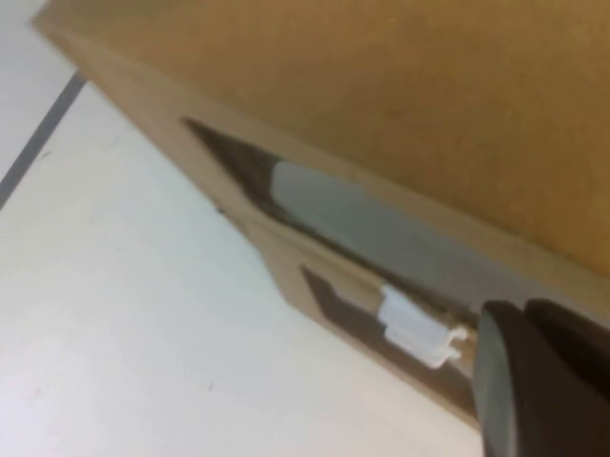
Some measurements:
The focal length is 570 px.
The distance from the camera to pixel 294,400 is 431 mm.
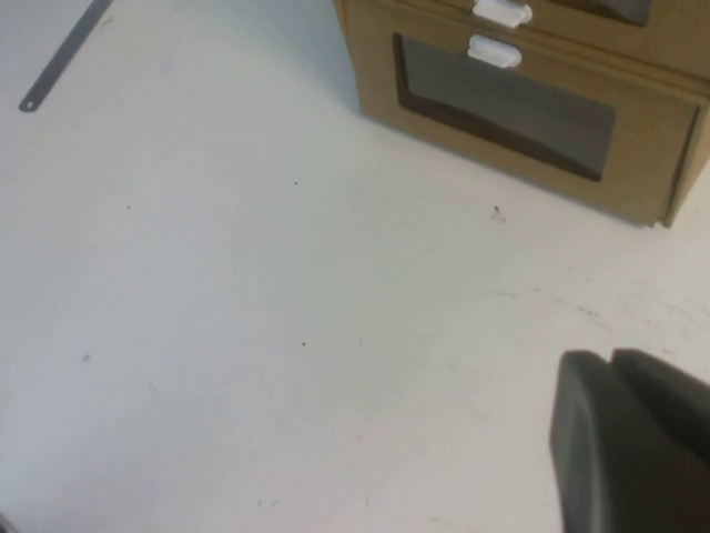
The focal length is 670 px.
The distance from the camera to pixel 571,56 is 414 mm.
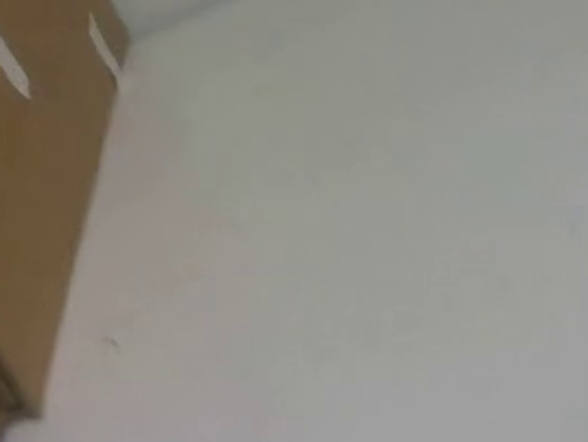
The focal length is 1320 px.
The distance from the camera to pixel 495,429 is 410 mm.
